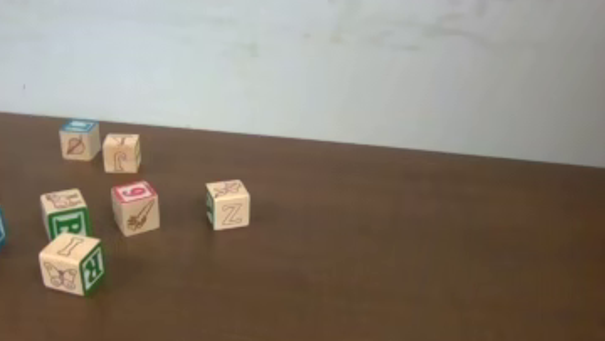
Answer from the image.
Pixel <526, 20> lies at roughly 0.56 metres from the camera.
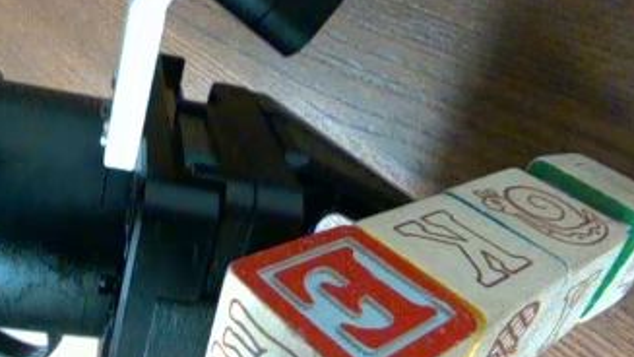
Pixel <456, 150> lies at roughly 0.20 metres from the camera.
